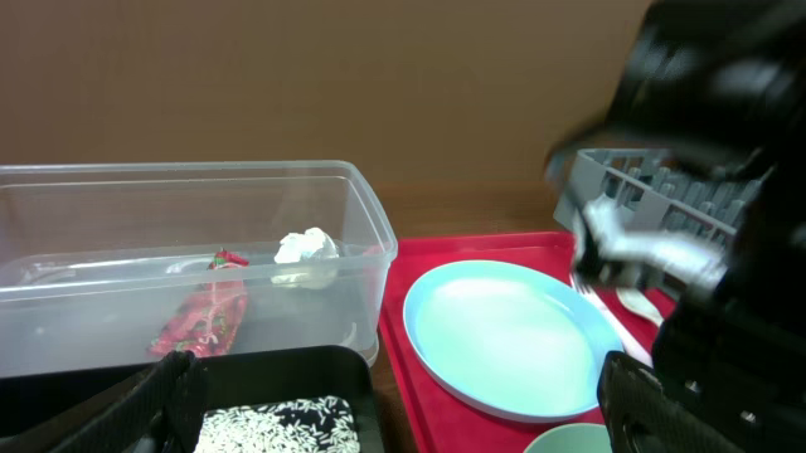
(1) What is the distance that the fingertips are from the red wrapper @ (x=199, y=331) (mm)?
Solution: Approx. 207 mm.
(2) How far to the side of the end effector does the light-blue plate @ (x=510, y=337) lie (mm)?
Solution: Right by 94 mm.
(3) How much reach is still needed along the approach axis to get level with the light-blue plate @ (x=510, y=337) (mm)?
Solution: Approx. 208 mm.
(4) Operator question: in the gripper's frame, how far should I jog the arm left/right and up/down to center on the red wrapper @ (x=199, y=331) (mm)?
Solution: Left by 128 mm, then down by 98 mm.
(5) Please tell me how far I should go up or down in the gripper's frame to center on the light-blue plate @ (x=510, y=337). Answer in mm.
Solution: Down by 171 mm.
